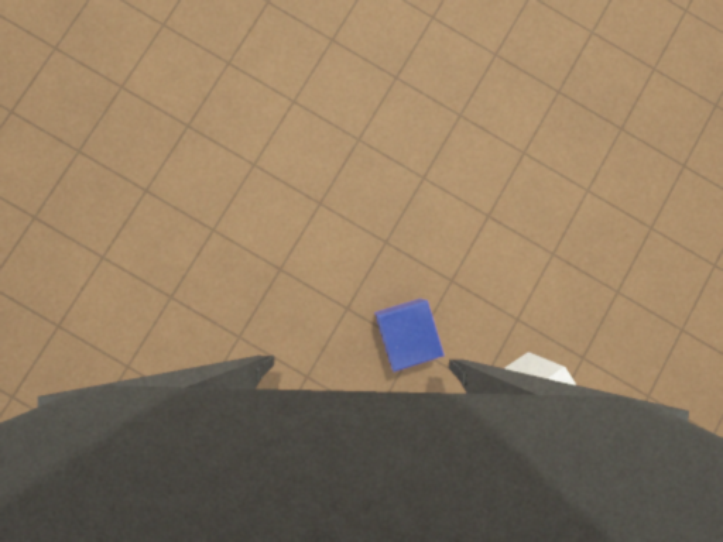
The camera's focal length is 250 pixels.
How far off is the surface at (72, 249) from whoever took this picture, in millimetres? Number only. 171
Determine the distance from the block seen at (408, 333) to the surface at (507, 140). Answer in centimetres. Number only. 15.6
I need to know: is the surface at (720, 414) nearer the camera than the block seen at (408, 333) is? No.
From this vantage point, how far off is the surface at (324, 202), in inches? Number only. 7.0
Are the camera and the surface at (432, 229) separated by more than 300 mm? No.
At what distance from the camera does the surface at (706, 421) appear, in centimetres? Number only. 17.8
